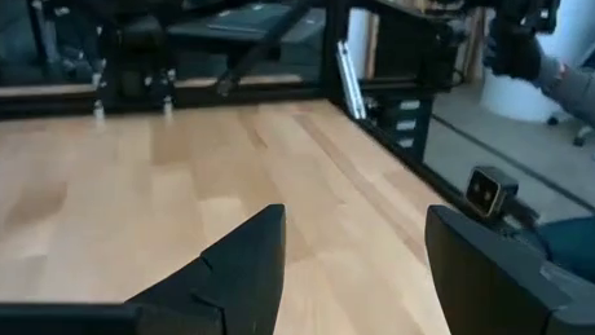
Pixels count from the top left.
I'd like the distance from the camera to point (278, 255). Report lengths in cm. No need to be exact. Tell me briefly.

From where the picture was taken, point (278, 255) is about 9 cm away.

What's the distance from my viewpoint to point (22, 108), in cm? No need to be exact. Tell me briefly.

Seen from the camera, point (22, 108) lies at a depth of 65 cm.

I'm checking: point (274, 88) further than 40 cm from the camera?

yes

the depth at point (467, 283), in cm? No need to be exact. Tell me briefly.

Looking through the camera, point (467, 283) is about 8 cm away.

